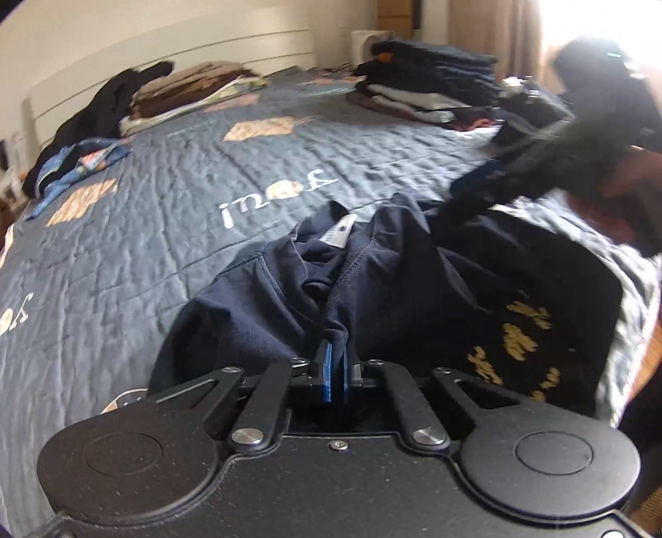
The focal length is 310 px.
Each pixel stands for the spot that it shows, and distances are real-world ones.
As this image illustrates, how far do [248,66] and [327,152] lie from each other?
1.377m

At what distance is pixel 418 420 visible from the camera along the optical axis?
0.215ft

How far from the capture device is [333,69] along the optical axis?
168.7cm

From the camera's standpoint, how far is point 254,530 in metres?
0.035

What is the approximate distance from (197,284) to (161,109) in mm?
1160

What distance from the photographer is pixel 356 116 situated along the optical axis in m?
0.783

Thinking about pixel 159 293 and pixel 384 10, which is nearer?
pixel 159 293

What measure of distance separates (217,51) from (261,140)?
1.205 metres

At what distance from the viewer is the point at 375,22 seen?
66.57 inches

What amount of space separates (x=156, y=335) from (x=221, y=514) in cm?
29.5

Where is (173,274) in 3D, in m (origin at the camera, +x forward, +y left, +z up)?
(0.348, 0.206, -0.001)

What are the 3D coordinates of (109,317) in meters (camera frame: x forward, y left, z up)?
(0.294, 0.273, -0.053)

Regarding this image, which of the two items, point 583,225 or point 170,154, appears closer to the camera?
point 583,225

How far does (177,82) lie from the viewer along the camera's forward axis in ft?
3.363

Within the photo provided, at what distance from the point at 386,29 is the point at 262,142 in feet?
5.667

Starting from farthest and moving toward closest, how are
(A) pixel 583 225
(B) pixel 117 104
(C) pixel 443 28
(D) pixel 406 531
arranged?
1. (C) pixel 443 28
2. (B) pixel 117 104
3. (A) pixel 583 225
4. (D) pixel 406 531

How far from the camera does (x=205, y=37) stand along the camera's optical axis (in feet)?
4.003

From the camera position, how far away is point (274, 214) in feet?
1.411

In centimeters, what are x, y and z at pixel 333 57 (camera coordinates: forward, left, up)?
(172.9, 3.2, 145.8)

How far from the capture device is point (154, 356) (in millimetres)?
257

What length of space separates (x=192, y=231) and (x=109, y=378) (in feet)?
0.801

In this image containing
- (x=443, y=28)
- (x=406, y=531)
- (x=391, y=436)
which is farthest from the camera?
(x=443, y=28)

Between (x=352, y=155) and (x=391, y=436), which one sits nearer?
(x=391, y=436)
